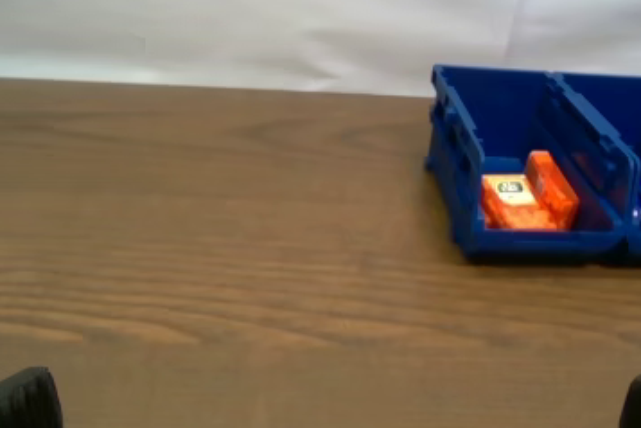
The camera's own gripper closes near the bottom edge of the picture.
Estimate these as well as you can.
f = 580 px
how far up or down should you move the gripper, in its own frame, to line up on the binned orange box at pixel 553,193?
4.0 in down
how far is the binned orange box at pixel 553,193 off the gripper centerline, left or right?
5.3 in to the right
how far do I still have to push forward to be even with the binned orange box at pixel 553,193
11.6 in
